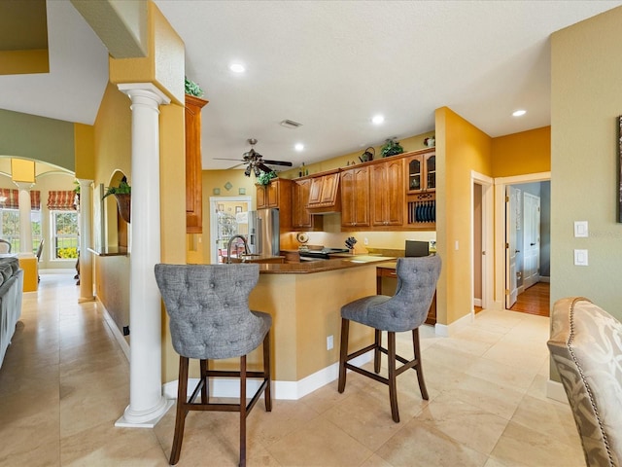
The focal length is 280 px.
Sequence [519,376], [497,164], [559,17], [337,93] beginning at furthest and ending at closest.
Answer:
[497,164]
[337,93]
[519,376]
[559,17]

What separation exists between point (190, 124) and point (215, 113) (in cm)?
137

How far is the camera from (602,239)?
1.99m

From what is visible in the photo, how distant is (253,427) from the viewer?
1847mm

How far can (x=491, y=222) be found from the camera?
4.50 metres

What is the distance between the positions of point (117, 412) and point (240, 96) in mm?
3085

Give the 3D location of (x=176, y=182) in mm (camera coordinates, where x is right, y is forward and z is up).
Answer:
(-1017, 2115, 386)

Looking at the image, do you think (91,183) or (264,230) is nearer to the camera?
(91,183)

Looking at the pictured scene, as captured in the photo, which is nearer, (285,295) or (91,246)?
(285,295)

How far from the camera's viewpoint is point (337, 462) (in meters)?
1.57

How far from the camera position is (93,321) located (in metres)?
3.97

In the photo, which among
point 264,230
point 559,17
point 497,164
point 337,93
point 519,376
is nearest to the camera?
point 559,17

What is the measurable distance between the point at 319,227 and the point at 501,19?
14.6 ft

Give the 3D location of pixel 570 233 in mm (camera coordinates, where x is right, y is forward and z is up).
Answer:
(1959, 2117, 4)

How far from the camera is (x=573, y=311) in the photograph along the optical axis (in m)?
0.95

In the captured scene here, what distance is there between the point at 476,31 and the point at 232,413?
11.0 ft

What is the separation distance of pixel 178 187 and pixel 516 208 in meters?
5.48

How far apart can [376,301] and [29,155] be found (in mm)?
5469

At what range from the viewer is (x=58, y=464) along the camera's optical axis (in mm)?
1552

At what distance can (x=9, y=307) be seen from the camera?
8.84 feet

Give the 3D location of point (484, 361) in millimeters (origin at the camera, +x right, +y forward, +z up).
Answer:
(1739, 2807, -1281)

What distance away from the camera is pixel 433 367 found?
106 inches
